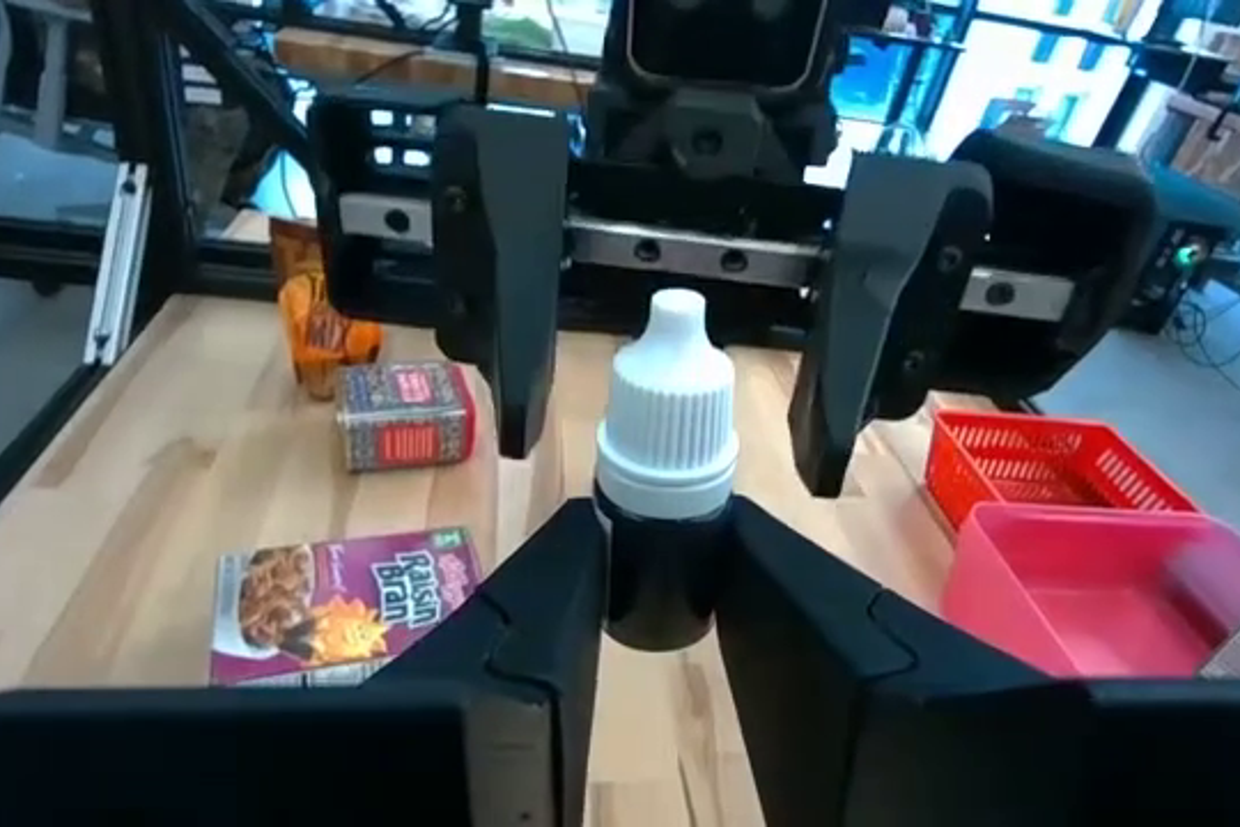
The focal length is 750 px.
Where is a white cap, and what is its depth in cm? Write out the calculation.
Location: (667, 435)
Edges: (663, 518), (676, 291)
Size in the image = √((676 − 663)² + (518 − 291)²) = 227 px
Physical size ≈ 2.7 cm
Distance from the camera = focal length × physical size ÷ size in the image = 750 × 2.7 ÷ 227 = 8.9 cm
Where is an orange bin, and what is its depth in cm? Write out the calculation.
Location: (1009, 458)
Edges: (926, 471), (1139, 457)
Size in the image = √((1139 − 926)² + (471 − 457)²) = 213 px
Physical size ≈ 16.0 cm
Distance from the camera = focal length × physical size ÷ size in the image = 750 × 16.0 ÷ 213 = 56.3 cm
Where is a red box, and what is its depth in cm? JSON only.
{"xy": [1105, 593], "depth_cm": 48.9}
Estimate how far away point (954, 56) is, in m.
3.74
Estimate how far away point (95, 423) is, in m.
0.47
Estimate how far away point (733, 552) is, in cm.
9.1
